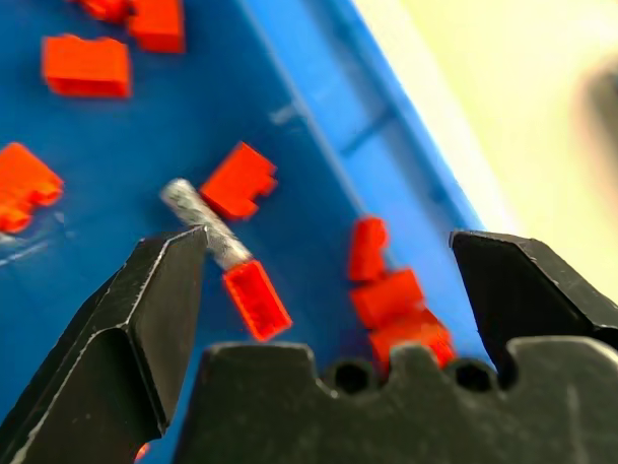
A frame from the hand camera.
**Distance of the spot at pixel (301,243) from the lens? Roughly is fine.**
20 cm

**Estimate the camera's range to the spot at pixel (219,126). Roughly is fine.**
20 cm

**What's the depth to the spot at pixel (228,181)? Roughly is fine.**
19 cm

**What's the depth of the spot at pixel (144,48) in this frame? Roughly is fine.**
19 cm

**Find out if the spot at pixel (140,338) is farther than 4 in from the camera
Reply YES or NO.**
NO

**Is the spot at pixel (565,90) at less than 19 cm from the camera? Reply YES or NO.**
NO

